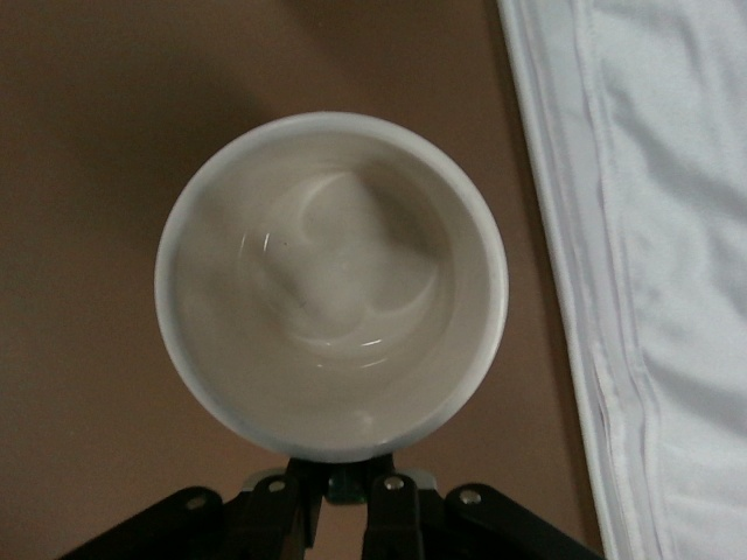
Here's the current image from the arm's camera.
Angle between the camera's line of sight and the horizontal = 82°
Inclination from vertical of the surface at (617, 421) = 87°
